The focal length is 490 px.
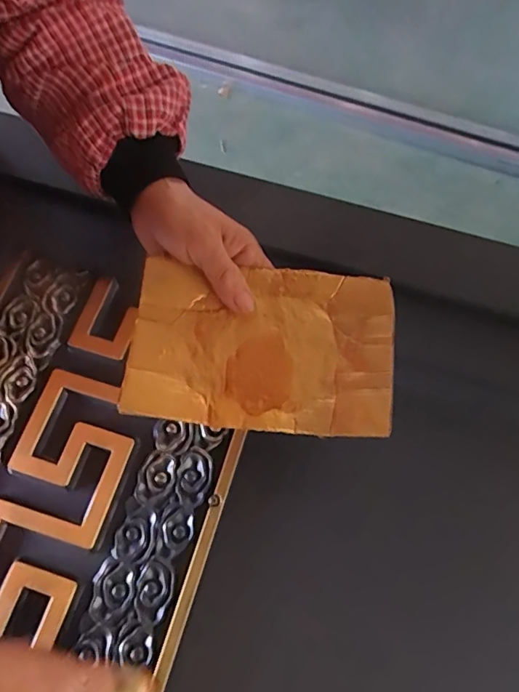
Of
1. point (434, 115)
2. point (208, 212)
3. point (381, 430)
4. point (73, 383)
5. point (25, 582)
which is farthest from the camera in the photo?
point (434, 115)

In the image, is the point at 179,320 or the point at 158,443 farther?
the point at 158,443

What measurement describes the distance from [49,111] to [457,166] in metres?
1.36

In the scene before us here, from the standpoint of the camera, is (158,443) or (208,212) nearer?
(208,212)

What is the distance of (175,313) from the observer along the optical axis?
33.3cm

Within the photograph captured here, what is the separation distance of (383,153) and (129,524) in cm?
134.6

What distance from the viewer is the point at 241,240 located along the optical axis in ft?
1.11

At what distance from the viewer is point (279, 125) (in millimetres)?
1453

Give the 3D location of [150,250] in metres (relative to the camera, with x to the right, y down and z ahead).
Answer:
(-0.079, -0.069, 0.353)

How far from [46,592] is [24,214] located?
1.126 ft

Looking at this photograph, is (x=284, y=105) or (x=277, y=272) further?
(x=284, y=105)

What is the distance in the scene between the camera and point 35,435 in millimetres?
414

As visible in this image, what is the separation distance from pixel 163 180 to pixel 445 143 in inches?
51.81

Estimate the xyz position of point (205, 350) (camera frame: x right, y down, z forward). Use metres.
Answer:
(-0.036, 0.003, 0.326)

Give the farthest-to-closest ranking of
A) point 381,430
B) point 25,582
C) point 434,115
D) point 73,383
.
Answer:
point 434,115, point 73,383, point 25,582, point 381,430

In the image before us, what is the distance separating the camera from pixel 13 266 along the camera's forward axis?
47.3 cm

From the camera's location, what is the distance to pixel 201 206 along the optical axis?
328 millimetres

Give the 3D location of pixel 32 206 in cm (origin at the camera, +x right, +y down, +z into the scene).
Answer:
(-22.4, -13.8, 48.3)

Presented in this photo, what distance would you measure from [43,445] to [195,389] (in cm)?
18.0

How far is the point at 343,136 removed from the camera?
1.42m

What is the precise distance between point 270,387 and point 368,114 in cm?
130.6

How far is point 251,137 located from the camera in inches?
58.27

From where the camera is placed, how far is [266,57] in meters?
1.48
